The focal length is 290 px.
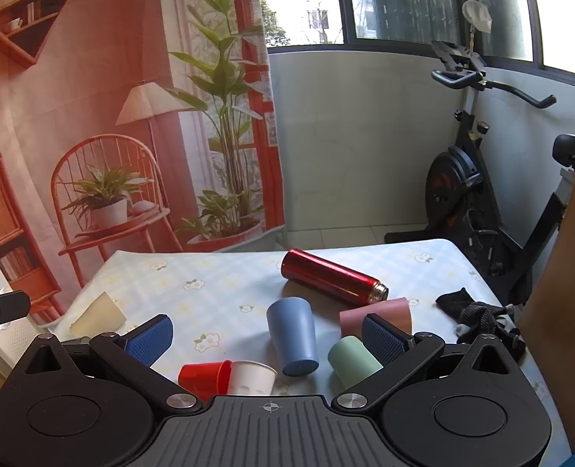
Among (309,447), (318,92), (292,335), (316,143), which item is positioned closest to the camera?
(309,447)

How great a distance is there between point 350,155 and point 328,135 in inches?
6.28

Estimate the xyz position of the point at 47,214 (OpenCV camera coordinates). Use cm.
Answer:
(-83.5, -8.1, 76.1)

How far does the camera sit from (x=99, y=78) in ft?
2.293

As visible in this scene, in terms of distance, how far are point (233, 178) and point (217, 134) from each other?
19.7 centimetres

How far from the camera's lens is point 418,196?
157.5 cm

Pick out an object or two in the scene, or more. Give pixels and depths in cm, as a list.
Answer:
- exercise bike (475,194): 100.5 cm
- pink cup (392,311): 40.1 cm
- blue cup (294,336): 39.5 cm
- red cup (203,377): 34.0 cm
- red flask (332,275): 51.3 cm
- mint-green cup (353,360): 35.8 cm

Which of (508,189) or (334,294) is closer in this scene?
(334,294)

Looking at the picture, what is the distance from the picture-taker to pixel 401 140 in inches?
55.92

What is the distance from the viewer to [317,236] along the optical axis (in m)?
1.660

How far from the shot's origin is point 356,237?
5.330ft

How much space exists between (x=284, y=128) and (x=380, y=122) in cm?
50.3

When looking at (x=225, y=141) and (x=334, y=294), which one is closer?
(x=334, y=294)

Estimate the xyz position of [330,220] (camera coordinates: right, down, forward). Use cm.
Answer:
(24.9, -7.4, 168.4)

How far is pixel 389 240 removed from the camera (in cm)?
152.7

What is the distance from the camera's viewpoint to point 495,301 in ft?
1.569

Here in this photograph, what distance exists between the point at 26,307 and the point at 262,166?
3.673 ft

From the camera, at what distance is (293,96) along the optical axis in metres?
1.317
